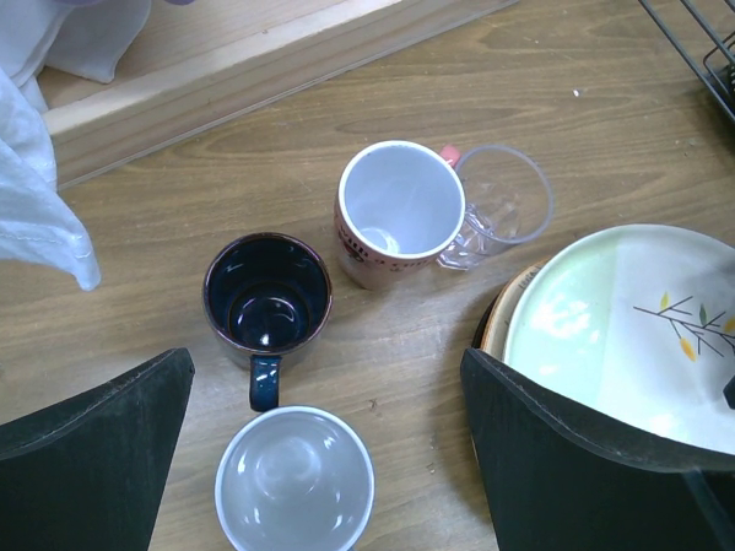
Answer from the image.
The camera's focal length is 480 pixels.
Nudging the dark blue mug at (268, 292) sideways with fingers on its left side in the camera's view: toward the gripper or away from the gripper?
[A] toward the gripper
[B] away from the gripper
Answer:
A
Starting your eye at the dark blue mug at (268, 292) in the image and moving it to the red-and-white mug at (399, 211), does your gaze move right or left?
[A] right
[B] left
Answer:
A
